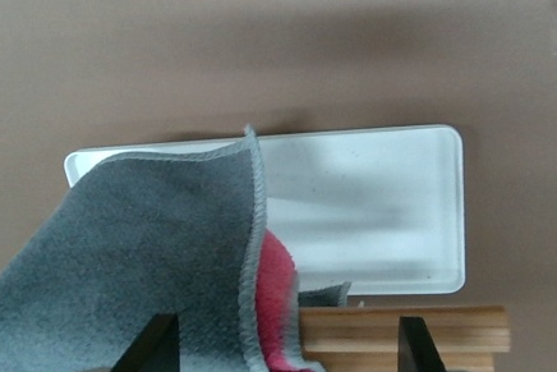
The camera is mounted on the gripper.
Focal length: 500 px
For the white tray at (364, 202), what's the left/right correction for the gripper? Give it in centimetres. -> 3.7 cm to the right, approximately.
The white tray — depth? Give it in centimetres. -> Maybe 29.6 cm.
Would you say the end effector should go up or down, in its camera view, to point directly at the white tray? -> The answer is up.
